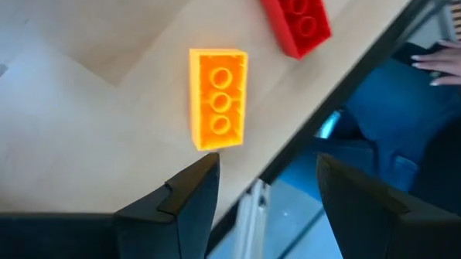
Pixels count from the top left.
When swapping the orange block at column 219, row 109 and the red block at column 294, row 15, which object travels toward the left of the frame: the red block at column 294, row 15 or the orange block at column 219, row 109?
The red block

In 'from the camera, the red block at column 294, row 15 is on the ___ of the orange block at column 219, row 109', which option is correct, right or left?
Right

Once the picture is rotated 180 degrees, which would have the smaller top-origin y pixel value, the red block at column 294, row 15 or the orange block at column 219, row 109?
The orange block

